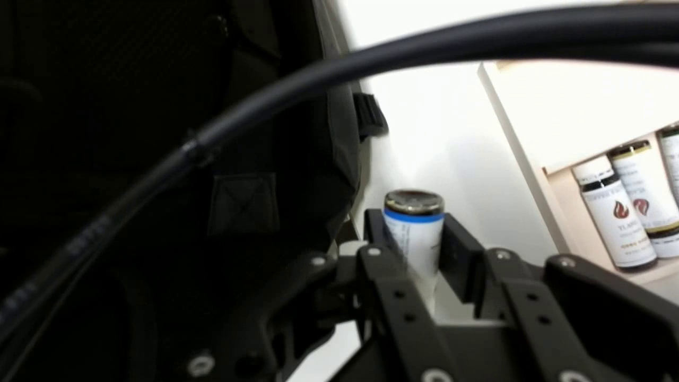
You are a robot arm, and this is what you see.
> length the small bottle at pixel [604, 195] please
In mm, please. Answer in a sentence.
Judging from the image, the small bottle at pixel [604, 195] is about 79 mm long.
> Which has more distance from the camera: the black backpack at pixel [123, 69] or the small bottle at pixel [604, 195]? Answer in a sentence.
Checking the small bottle at pixel [604, 195] against the black backpack at pixel [123, 69], the farther from the camera turns out to be the small bottle.
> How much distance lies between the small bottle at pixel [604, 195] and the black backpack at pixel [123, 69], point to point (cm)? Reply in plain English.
Straight-line distance, the small bottle at pixel [604, 195] to the black backpack at pixel [123, 69]: 29.2 cm.
